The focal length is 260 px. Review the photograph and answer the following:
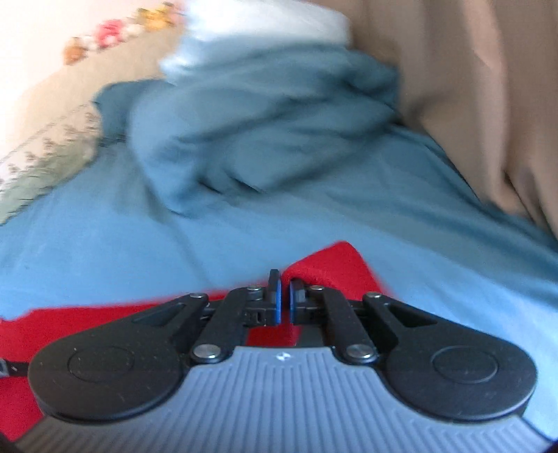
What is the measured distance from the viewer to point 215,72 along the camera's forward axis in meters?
0.318

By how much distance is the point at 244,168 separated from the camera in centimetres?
30.1

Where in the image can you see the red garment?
(334, 264)

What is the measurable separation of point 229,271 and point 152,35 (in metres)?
1.536

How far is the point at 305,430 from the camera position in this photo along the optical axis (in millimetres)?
37

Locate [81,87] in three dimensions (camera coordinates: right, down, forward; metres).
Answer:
(-1.106, -0.730, 0.957)

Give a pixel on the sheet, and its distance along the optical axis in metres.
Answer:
(435, 244), 0.222 metres

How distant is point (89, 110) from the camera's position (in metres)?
1.026

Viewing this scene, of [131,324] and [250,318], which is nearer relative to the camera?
[131,324]

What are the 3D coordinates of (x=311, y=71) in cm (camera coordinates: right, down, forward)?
(4.0, -20.4, 31.2)

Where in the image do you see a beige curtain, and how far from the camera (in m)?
(470, 104), 0.252 m

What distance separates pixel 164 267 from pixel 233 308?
8.05 inches

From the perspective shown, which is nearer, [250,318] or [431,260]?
[250,318]

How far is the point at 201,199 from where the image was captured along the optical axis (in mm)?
310

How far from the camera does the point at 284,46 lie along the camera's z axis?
31.6 cm

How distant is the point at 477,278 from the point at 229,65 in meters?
0.395

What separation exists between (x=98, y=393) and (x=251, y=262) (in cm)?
20.5

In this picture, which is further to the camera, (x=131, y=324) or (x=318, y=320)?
(x=318, y=320)

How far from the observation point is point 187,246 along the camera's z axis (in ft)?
0.887

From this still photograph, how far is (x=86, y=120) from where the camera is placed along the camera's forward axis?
1033 millimetres
